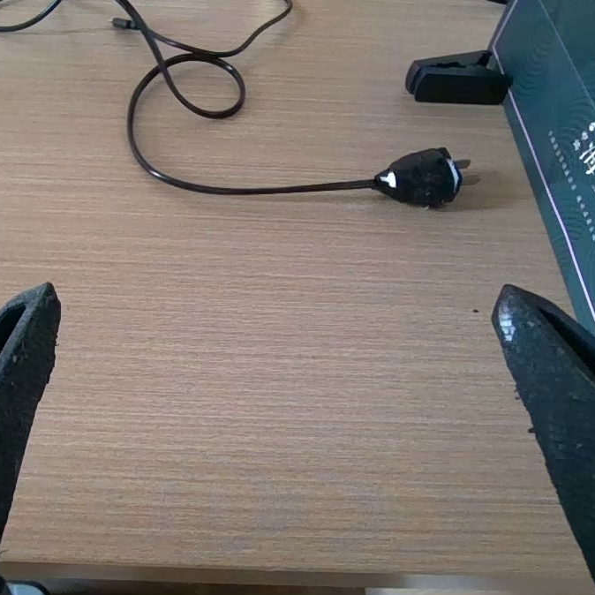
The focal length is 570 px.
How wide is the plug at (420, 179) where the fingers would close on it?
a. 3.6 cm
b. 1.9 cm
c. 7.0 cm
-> a
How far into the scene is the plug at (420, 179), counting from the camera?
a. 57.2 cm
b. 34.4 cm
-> b
